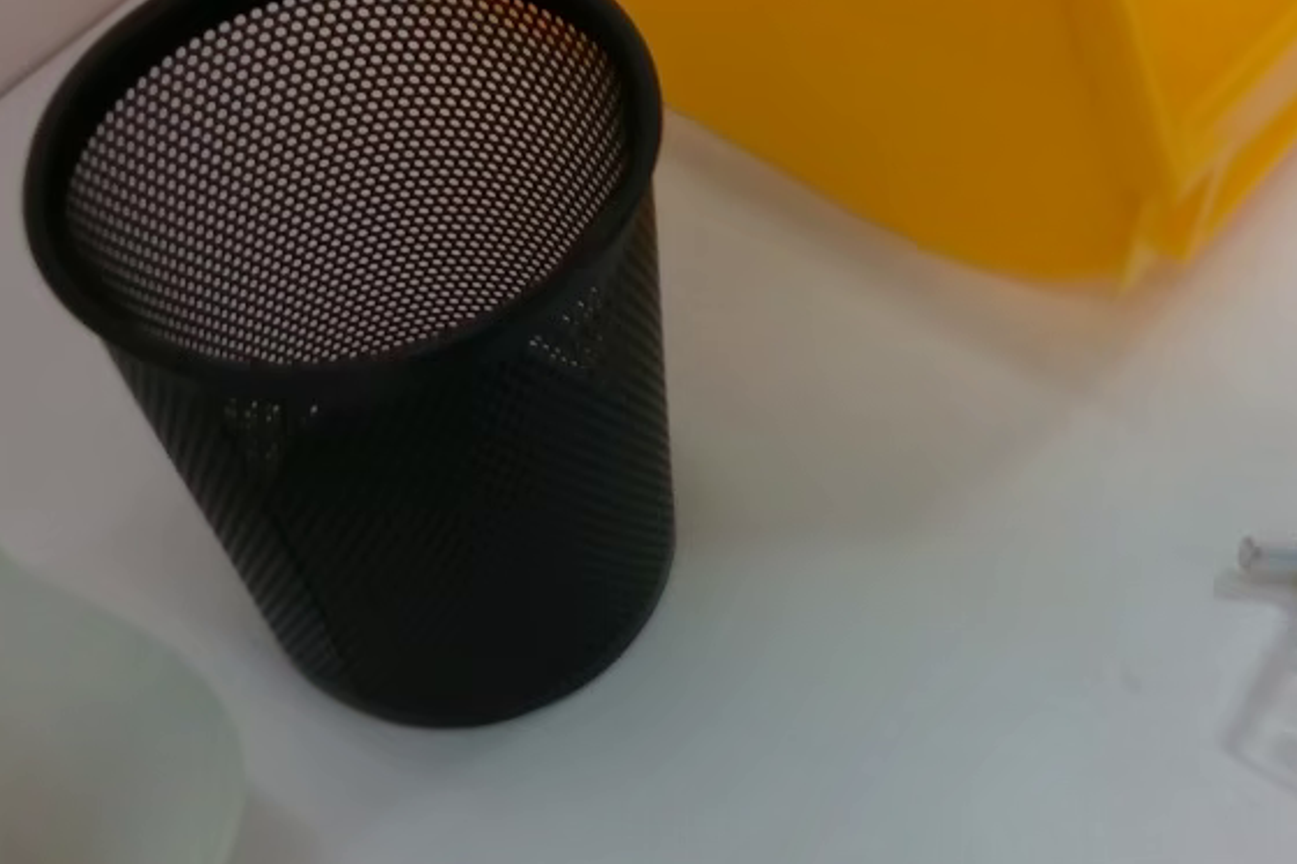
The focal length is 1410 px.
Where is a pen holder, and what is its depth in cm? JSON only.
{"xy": [401, 383], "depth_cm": 16.7}
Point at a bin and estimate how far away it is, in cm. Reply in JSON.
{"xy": [897, 77], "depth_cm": 25.9}
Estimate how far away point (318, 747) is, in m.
0.248
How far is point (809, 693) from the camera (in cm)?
24.5
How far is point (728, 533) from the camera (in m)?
0.265
